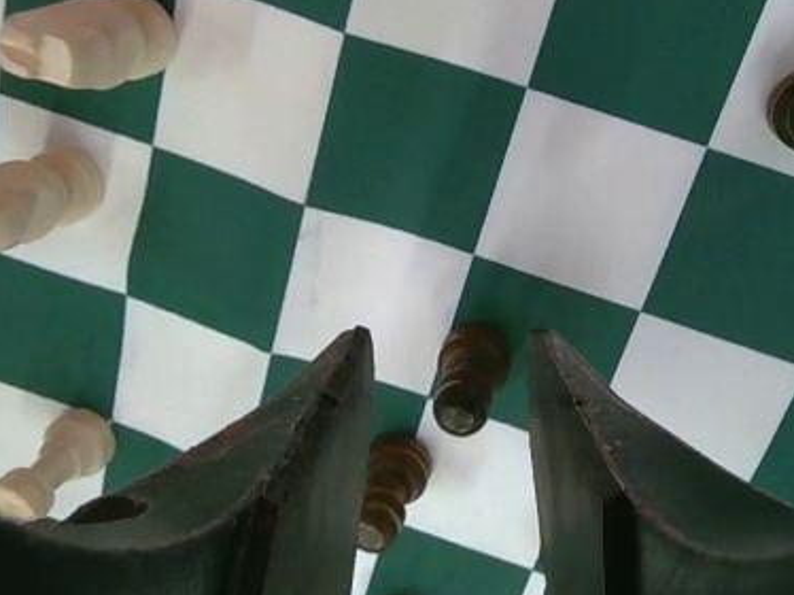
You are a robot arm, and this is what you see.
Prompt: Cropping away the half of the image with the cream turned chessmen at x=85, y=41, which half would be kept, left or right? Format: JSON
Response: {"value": "right"}

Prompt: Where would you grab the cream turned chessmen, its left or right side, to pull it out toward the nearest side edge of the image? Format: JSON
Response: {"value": "left"}

